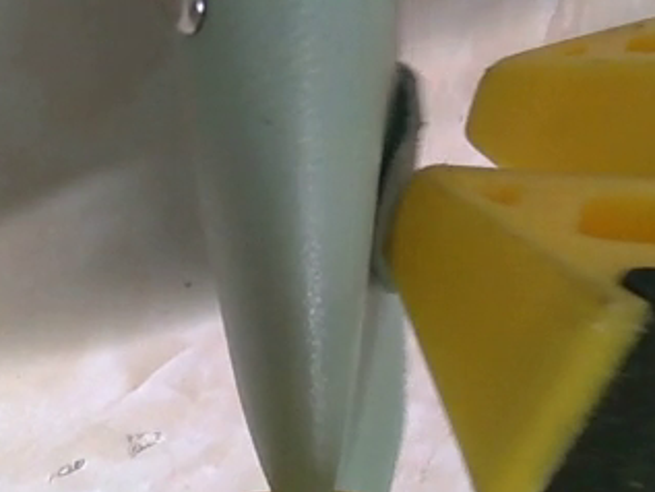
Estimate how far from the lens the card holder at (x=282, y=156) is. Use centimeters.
6.4
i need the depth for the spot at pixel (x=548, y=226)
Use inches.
3.4
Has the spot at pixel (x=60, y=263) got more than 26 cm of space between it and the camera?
No
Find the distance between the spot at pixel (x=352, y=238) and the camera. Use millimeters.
69
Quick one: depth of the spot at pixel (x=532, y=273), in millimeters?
81
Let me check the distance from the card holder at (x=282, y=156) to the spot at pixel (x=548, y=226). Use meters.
0.035
